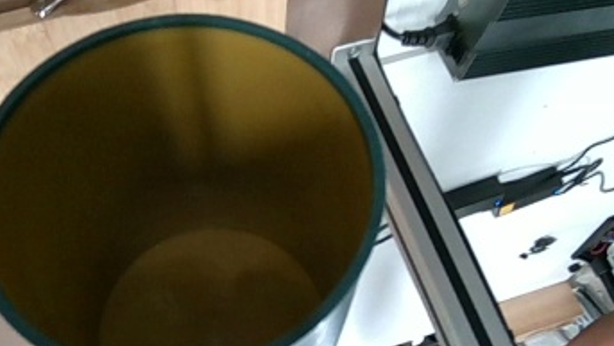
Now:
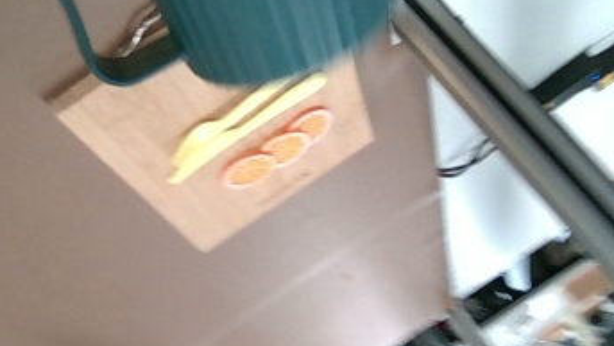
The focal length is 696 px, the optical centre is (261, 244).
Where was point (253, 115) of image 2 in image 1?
hidden
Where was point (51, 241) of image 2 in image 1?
out of view
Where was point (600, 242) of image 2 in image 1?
out of view
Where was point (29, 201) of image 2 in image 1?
out of view
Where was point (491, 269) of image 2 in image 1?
out of view
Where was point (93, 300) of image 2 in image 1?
out of view
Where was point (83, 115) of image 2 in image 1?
out of view
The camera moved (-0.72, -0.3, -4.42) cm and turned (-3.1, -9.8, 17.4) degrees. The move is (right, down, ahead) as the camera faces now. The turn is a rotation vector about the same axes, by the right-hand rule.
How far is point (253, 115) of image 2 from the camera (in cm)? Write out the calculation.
In image 1: hidden, so can't triangulate
Estimated depth ≈ 64.1 cm
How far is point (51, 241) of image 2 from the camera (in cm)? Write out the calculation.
In image 1: out of view, so can't triangulate
Estimated depth ≈ 66.9 cm
